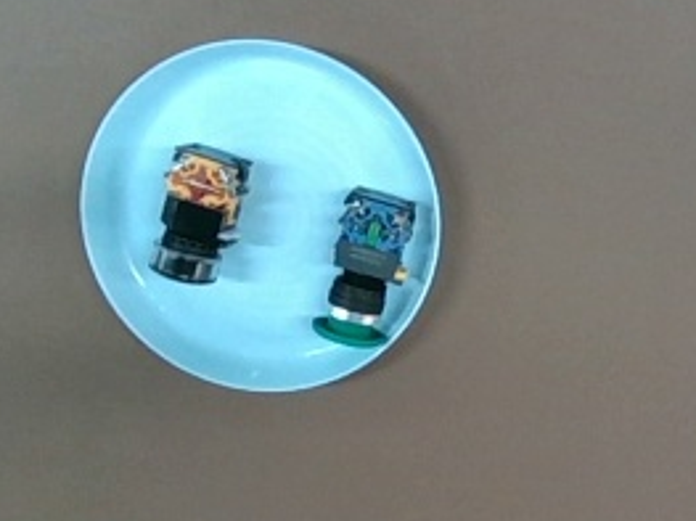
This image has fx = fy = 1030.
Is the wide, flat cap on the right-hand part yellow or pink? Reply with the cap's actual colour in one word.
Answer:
Green
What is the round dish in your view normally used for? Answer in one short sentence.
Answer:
It is normally used for serving or holding food.
Estimate how far from the lens point column 27, row 281 is. I need it in metres. Just the number.
Answer:
0.600
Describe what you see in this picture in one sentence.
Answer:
Two push-button-style electrical switches, one with an orange section and one with blue and green parts, lie on a light blue plate on a plain brownish-grey surface.
Let me know the depth of point column 292, row 51. I need it in metres. Just the number.
Answer:
0.530
